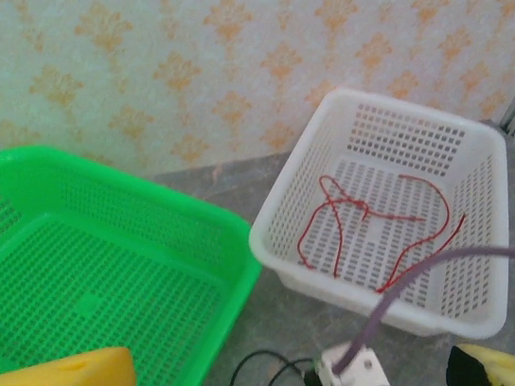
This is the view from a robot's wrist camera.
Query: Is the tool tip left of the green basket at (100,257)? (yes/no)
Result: no
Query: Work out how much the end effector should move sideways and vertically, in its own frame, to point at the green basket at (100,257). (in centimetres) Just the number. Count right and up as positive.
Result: [-24, -17]
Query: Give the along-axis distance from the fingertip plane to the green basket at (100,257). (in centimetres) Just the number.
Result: 34
